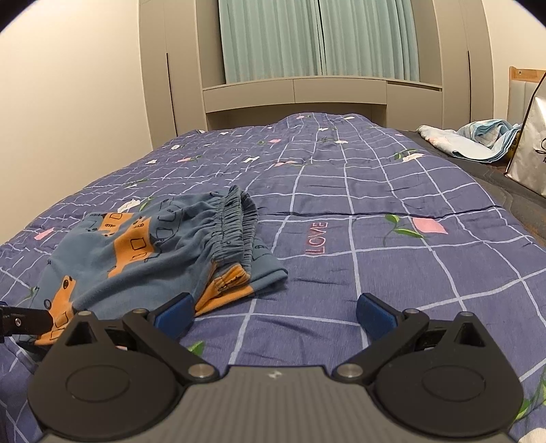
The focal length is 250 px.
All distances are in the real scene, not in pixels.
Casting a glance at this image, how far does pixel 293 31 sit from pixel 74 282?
7.852ft

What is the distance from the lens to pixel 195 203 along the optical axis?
20.8 centimetres

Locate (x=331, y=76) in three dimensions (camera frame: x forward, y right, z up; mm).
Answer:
(1496, 390, 1126)

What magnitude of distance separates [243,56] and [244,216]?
230.5 cm

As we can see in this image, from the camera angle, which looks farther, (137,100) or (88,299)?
(137,100)

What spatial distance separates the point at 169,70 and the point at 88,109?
74.2cm

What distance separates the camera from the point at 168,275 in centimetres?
16.0

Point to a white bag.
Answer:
(528,146)

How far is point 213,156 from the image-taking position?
637mm

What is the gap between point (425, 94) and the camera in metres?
1.408

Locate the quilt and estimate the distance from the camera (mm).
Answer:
(375, 238), 208 mm

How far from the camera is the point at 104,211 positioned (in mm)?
378

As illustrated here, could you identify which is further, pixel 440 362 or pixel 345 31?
pixel 345 31

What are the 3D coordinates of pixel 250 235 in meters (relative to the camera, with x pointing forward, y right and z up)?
(0.191, -0.019, 0.000)

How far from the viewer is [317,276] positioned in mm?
175

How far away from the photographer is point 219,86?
1633 millimetres

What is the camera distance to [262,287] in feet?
0.523

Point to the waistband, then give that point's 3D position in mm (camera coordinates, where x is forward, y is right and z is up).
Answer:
[235,224], at (182, -29, 8)

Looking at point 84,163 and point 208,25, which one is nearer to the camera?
point 84,163

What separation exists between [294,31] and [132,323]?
7.972 ft

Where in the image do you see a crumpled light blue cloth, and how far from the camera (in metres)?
[478,139], 0.743 metres
